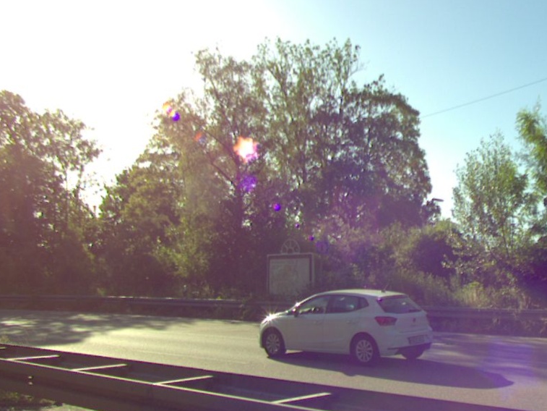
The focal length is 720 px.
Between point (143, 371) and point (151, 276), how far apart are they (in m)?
24.2

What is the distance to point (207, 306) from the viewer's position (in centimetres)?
2995

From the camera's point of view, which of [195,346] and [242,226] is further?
[242,226]

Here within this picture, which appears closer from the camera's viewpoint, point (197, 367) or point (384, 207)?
point (197, 367)

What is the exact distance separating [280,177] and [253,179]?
5.13 feet

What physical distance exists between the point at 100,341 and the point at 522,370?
12337mm

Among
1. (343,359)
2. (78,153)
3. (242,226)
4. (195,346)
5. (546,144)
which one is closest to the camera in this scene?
(343,359)

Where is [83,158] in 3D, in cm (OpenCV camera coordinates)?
(-1463, -347, 5840)

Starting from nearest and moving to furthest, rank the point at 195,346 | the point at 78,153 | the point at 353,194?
the point at 195,346 < the point at 353,194 < the point at 78,153

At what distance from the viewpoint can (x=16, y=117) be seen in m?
53.6

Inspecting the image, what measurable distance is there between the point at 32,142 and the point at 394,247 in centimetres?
3255

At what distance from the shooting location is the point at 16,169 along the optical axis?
51509 millimetres

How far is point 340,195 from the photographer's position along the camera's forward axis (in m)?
42.1

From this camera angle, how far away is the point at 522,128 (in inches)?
864

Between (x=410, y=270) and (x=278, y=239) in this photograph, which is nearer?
(x=410, y=270)

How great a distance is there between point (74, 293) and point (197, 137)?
12340 mm

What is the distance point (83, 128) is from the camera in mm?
59273

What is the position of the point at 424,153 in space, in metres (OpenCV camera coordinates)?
(10.80, -3.54, 50.70)

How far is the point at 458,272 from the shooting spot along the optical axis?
24.3m

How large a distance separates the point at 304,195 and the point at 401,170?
6.76 meters

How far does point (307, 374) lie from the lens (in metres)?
12.8

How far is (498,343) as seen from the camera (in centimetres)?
1260

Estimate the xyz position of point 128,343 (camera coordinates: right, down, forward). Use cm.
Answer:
(-392, 369, 2007)
